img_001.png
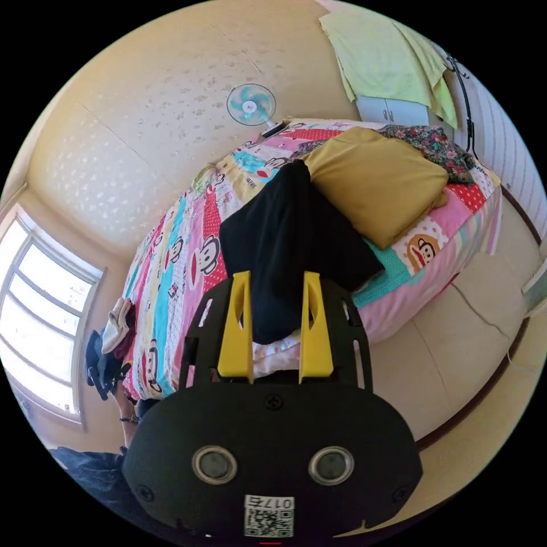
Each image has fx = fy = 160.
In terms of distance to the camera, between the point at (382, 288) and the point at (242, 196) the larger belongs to the point at (242, 196).
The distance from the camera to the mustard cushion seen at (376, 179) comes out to 26.0cm.
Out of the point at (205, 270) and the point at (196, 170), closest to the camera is the point at (205, 270).
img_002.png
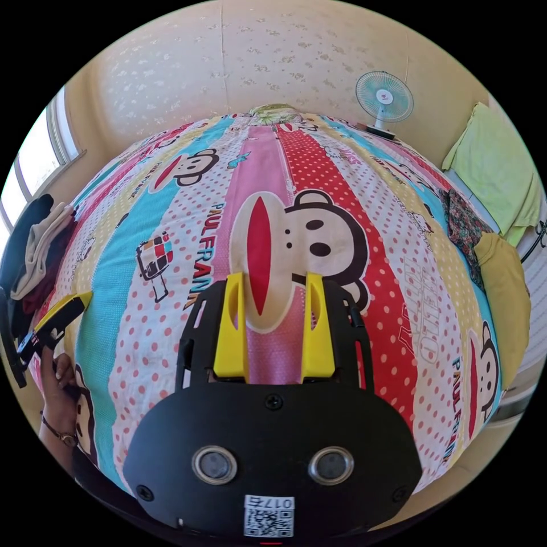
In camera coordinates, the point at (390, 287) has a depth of 16.1cm.
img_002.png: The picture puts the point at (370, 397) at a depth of 4.3cm.
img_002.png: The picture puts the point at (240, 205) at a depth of 23.3cm.
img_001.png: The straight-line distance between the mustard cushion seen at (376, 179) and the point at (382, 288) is 23.4cm.
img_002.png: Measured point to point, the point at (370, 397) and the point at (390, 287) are 16.1cm apart.
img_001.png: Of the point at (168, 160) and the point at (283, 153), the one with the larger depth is the point at (168, 160).
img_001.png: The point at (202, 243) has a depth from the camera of 63.7cm.
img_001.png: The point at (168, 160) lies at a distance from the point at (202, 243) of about 134.5cm.
